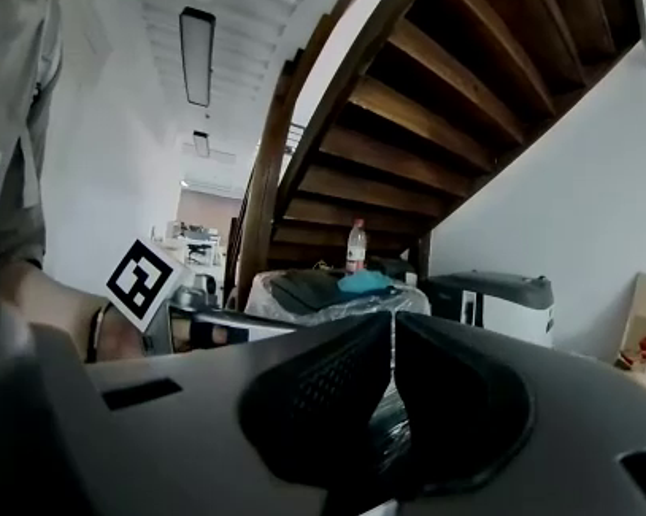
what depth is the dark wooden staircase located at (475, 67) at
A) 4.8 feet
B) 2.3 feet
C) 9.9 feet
B
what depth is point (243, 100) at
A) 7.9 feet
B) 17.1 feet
A
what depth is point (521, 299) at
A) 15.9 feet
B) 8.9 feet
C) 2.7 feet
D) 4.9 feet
C
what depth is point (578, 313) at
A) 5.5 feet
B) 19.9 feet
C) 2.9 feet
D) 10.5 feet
C
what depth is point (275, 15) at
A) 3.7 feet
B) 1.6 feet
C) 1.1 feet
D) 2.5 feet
A
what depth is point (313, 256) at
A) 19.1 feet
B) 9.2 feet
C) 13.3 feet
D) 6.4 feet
D
